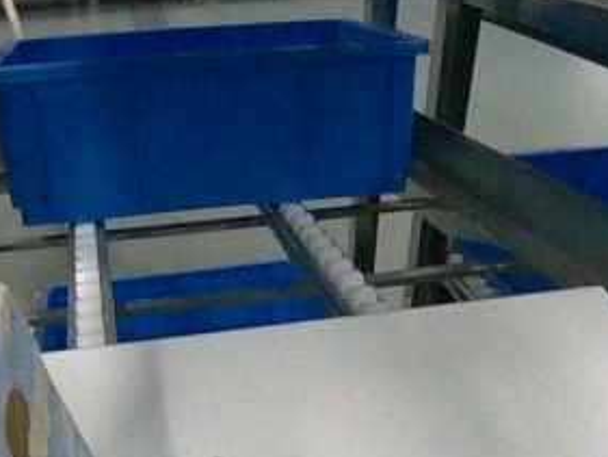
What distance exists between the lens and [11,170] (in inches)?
35.92

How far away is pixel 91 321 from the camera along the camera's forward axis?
695mm

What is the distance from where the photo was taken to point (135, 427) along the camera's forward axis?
46.5cm

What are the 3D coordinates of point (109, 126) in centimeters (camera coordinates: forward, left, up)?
(91.2, 20.8, 10.7)

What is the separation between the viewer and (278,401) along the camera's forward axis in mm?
489

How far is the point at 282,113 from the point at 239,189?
0.318 ft

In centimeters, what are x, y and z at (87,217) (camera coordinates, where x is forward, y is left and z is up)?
(94.4, 24.2, 1.1)

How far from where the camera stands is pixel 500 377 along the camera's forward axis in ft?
1.69

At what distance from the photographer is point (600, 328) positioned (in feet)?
1.84

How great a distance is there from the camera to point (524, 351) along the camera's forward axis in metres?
0.54

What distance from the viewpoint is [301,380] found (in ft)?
1.67

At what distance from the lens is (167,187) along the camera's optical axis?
95.4 cm

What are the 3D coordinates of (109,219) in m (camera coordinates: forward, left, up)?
(0.995, 0.229, 0.009)

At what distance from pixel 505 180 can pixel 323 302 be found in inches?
10.54

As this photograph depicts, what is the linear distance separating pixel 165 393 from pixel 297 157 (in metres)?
0.52
